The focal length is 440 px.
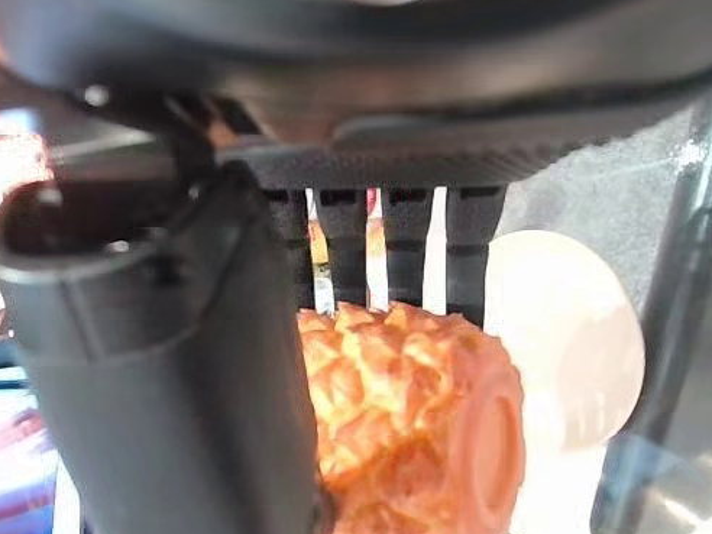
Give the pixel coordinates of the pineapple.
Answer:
[408, 442]

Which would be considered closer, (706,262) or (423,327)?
(423,327)

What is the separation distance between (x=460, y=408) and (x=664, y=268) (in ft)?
0.784

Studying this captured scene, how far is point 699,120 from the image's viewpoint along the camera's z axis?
269 millimetres

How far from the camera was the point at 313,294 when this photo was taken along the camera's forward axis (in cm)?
16.1

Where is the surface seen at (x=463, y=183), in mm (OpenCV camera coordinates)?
(23, -18, 95)

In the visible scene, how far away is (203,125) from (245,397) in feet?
0.118

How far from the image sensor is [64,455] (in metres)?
0.060

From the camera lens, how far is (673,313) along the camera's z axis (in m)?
0.279

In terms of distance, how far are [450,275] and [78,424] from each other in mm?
118

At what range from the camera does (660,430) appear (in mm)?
296

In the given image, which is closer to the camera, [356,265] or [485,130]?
[485,130]

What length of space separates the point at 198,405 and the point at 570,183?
1.221ft

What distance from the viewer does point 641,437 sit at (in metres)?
0.307

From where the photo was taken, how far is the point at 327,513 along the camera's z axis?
4.53 inches

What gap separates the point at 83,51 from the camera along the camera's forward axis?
0.155ft

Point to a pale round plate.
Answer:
(566,340)

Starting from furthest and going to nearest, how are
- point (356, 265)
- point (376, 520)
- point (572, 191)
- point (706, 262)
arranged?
point (572, 191) > point (706, 262) > point (356, 265) > point (376, 520)

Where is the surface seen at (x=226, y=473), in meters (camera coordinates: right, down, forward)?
(-0.019, 0.030, 0.060)
